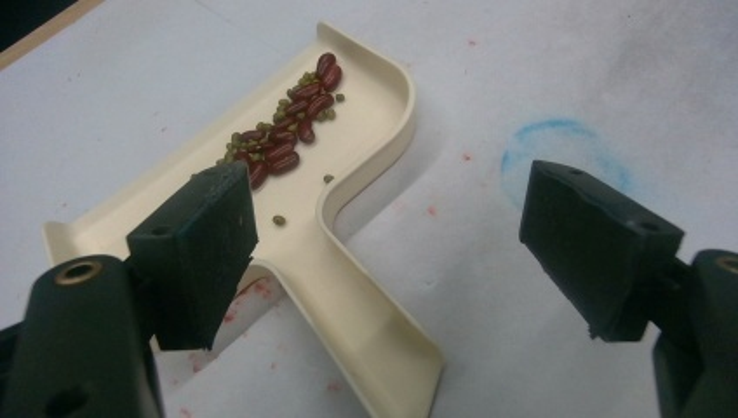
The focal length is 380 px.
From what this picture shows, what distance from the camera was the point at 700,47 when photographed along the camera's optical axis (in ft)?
0.52

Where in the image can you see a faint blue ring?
[559,152]

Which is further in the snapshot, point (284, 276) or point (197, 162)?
point (197, 162)

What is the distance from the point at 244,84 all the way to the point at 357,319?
0.16 metres

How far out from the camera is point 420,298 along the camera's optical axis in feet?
0.46

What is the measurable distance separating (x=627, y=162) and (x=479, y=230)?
0.06m

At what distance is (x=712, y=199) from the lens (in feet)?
0.43

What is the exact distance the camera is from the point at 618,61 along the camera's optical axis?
167mm

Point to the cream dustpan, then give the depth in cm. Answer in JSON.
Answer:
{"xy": [366, 175], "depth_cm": 16.3}

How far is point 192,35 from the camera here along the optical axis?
0.27 meters

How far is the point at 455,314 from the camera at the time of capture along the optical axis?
13.3 centimetres

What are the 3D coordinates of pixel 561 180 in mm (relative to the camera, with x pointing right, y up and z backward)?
(44, 7, -87)

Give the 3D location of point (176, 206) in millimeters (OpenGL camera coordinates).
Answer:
(-43, 1, -83)

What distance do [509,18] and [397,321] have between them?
0.542 feet

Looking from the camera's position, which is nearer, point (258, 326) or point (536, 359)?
point (536, 359)

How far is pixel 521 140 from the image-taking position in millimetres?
160

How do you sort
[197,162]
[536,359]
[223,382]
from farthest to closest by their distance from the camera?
[197,162]
[223,382]
[536,359]

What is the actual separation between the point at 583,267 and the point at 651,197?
0.260ft

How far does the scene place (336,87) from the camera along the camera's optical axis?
0.20m
